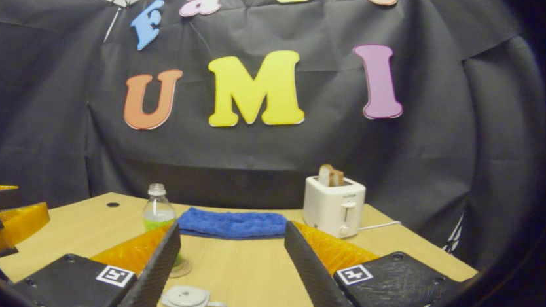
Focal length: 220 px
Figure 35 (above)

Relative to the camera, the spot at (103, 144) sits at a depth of 30 inches.
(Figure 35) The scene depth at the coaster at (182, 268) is 14 inches.
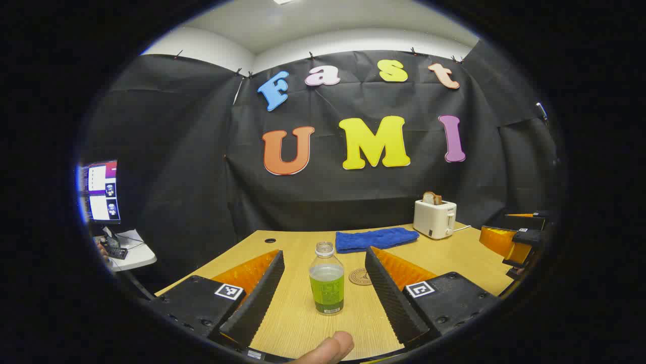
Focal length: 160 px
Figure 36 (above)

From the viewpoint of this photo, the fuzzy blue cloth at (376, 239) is 23 inches away.
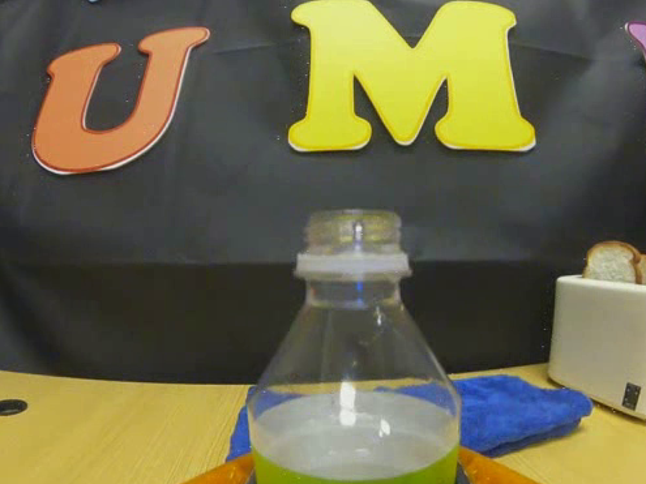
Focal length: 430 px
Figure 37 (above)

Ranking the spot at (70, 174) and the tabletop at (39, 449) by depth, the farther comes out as the spot at (70, 174).
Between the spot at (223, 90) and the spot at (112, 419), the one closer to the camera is the spot at (112, 419).
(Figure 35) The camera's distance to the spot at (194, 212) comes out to 25 inches.
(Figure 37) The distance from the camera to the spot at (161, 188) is 20 inches.
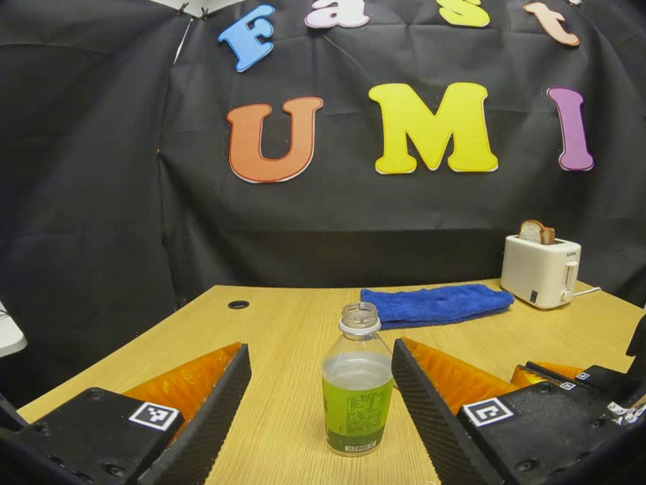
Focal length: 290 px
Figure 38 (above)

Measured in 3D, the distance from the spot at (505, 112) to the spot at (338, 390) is 33 inches.
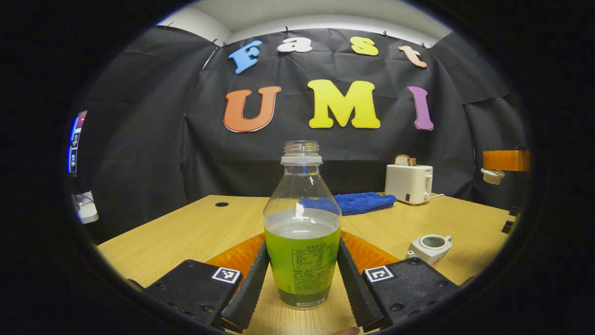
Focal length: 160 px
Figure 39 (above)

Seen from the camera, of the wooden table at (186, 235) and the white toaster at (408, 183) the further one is the white toaster.
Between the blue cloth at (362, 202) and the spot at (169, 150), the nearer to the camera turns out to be the blue cloth at (362, 202).
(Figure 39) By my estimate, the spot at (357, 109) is 25 inches from the camera.
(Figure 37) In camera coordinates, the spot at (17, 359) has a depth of 20 inches.
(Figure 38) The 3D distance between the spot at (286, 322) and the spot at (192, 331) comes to 7 inches.
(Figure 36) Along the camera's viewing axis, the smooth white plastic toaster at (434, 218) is 20 inches out.
